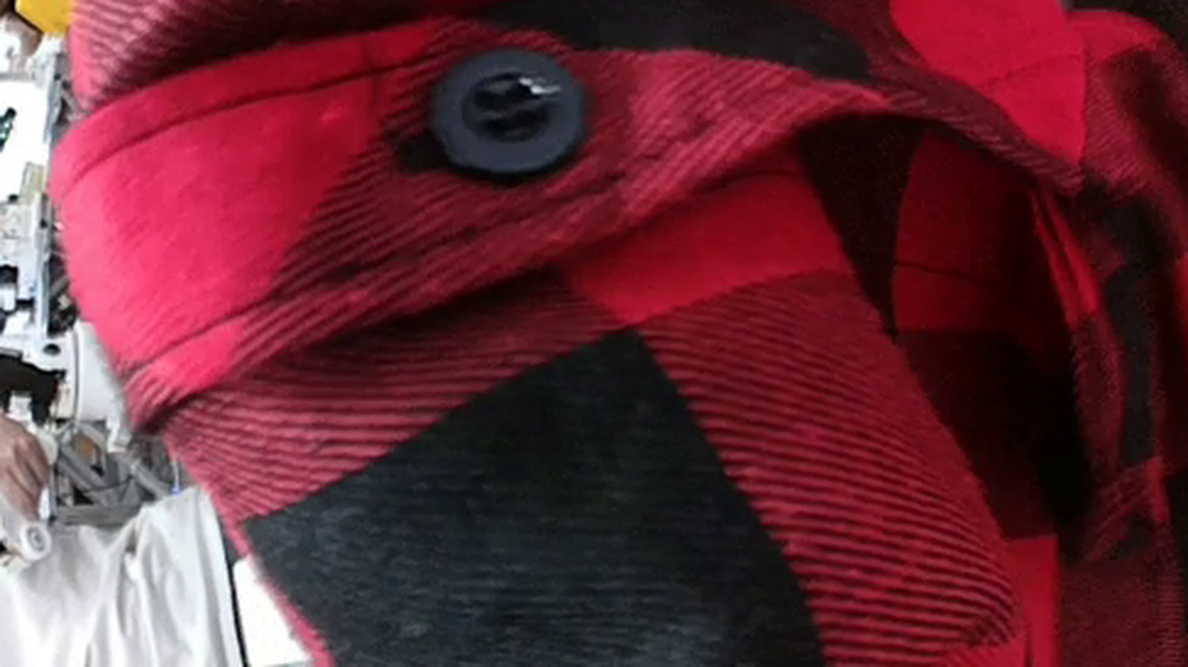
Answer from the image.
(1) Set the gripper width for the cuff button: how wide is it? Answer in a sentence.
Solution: It's about 1.2 centimetres across.
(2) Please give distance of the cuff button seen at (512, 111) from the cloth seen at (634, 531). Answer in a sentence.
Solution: I'd say 3.3 centimetres.
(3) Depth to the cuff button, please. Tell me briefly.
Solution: Depth: 6.2 centimetres.
